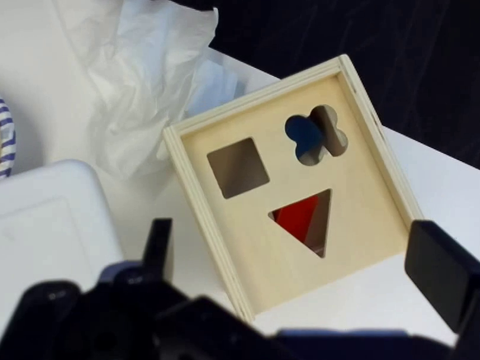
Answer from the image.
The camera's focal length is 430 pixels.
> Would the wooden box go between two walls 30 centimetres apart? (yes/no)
yes
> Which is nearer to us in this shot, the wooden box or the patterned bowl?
the wooden box
